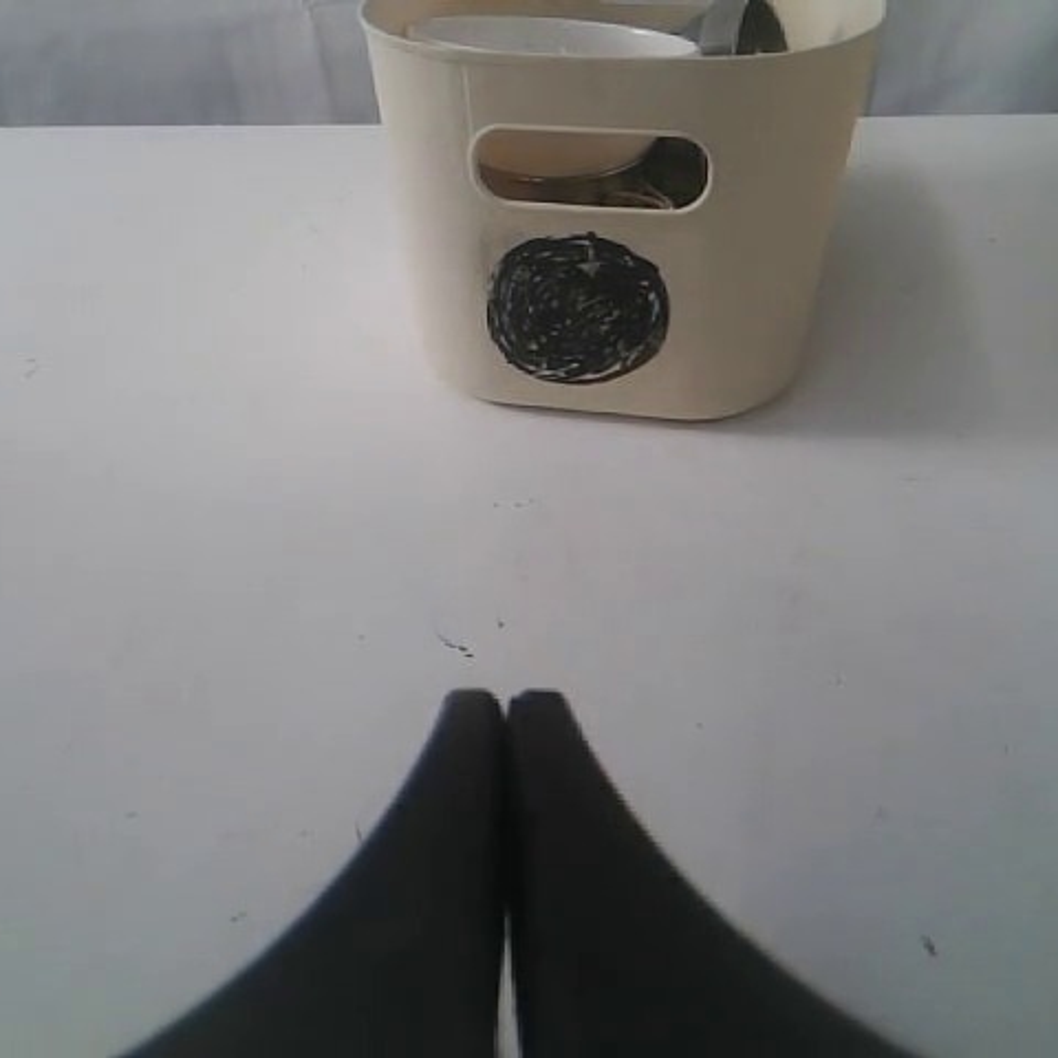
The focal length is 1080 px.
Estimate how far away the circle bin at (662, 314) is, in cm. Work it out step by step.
Physical span ≈ 15.1 cm
Edge pixels: (400, 210), (834, 210)
Span in pixels = 834 - 400 = 434 px
Distance from the camera = focal length × physical span / span in pixels = 1080 × 15.1 / 434 = 37.6 cm
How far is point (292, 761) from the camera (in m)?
0.303
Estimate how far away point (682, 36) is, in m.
0.460
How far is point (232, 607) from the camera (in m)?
0.353
